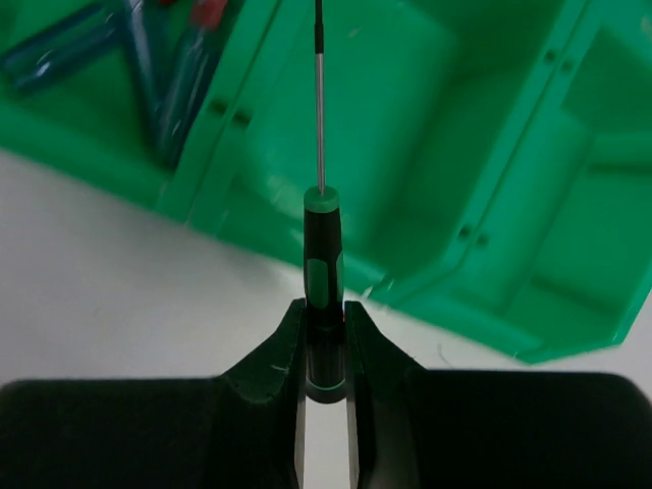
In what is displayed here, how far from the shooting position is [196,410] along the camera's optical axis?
0.109 ft

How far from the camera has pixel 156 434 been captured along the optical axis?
0.102 feet

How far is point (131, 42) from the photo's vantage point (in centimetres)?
18.9

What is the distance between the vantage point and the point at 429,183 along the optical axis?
0.733ft

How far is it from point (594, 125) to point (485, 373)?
0.31 m

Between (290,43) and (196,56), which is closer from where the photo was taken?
(290,43)

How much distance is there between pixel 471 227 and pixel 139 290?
0.19 metres

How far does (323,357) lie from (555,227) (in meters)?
0.23

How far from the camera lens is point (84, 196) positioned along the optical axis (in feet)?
0.71

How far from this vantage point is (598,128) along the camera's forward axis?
27.5 centimetres

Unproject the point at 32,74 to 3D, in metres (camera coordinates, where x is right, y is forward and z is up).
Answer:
(-0.138, 0.183, 0.079)

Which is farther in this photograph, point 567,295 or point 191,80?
point 567,295

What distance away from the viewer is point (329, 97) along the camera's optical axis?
0.762ft

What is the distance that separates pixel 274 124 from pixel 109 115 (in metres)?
0.09

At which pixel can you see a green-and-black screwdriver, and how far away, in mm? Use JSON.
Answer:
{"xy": [324, 246], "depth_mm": 111}

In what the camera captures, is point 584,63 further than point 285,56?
Yes

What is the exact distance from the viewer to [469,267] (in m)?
0.20

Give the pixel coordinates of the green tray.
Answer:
[489, 256]

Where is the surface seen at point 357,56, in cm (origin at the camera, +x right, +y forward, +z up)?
(1.5, 23.1, 11.1)
